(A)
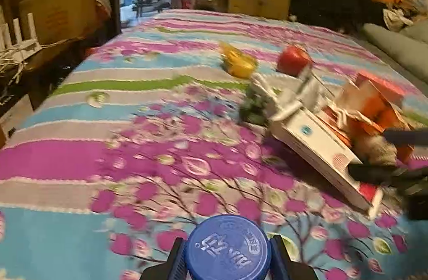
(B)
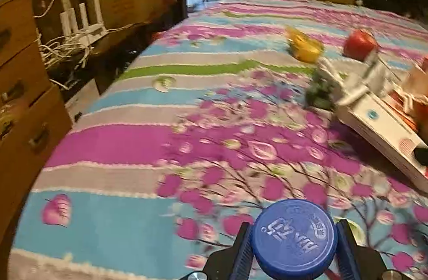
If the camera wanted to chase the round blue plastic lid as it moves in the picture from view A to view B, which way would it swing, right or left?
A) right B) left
A

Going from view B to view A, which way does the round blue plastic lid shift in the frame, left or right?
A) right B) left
B

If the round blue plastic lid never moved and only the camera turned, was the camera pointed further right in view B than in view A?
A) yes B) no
B

